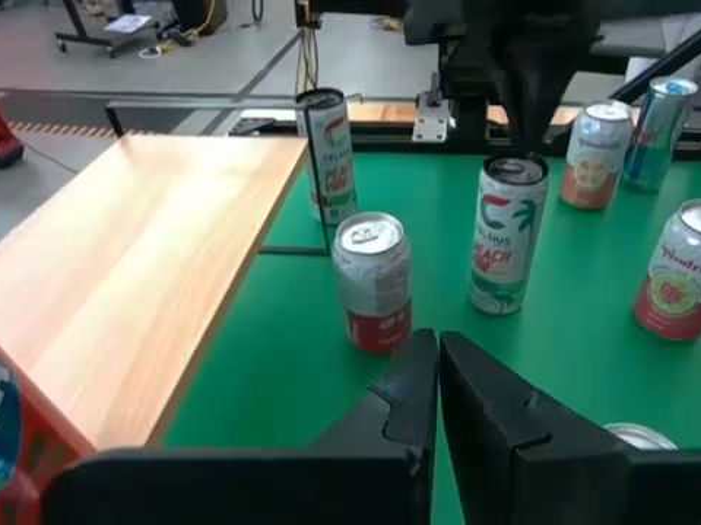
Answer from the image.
Quick one: pixel (643,113) nearer the lens than the tall white can @ (510,232)? Yes or no?
=> No
What depth does the camera see pixel (135,126) at?
=> 2.869 m
Pixel (276,75) is how far from the camera?
=> 3.284 m
